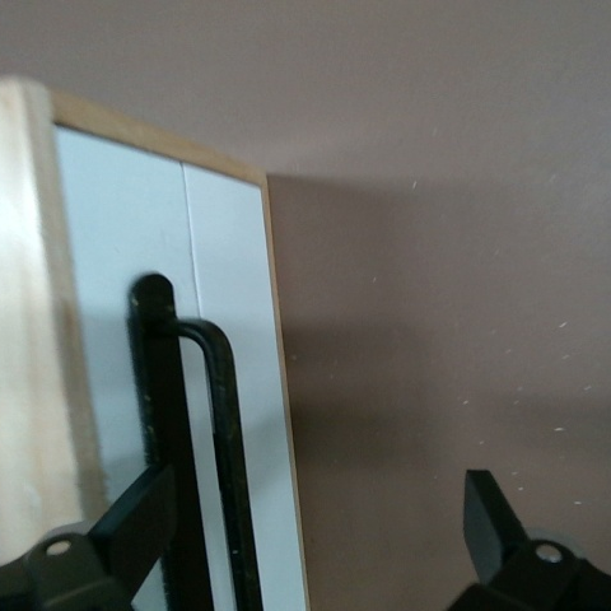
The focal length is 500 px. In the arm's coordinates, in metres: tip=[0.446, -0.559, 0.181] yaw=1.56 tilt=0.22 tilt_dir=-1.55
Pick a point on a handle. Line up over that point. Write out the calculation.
Handle: at (223, 420)
Where the gripper would land: (395, 371)
Error right in the image ≈ -0.052 m
Error up in the image ≈ 0.012 m (as if seen from straight overhead; perspective puts the point's pixel below the landing spot)
Image right, in the arm's axes = (cos(yaw), sin(yaw)) = (cos(1.56), sin(1.56)) = (0.011, 1.000)
Image up, in the arm's axes = (-sin(yaw), cos(yaw)) = (-1.000, 0.011)
Move = error right * image right + error up * image up = -0.052 * (0.011, 1.000) + 0.012 * (-1.000, 0.011) = (-0.013, -0.052) m
Goal = tip + move = (0.446, -0.559) + (-0.013, -0.052) = (0.433, -0.611) m
Distance to move = sqrt((-0.013)^2 + (-0.052)^2) = 0.054 m
Lined up before moving (within 0.02 m)? 0.054 >= 0.02, so no
